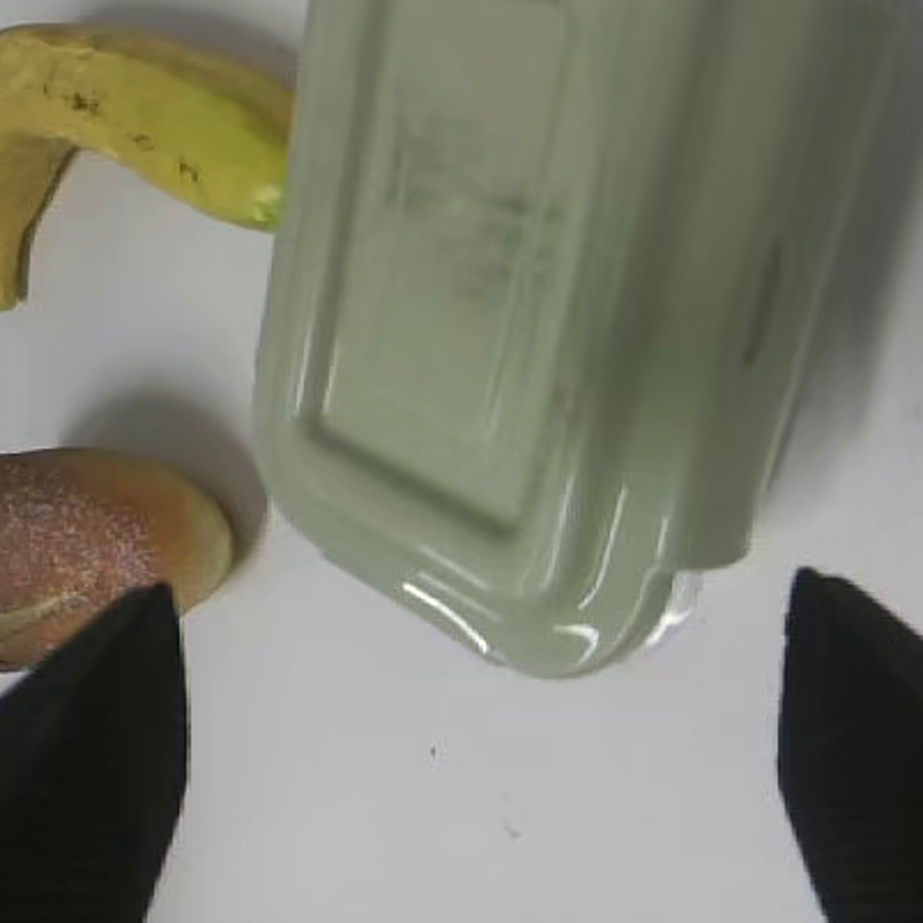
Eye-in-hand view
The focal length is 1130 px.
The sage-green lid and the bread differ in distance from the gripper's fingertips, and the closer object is the sage-green lid.
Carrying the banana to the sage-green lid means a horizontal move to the right in the frame.
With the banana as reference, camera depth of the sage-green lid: closer.
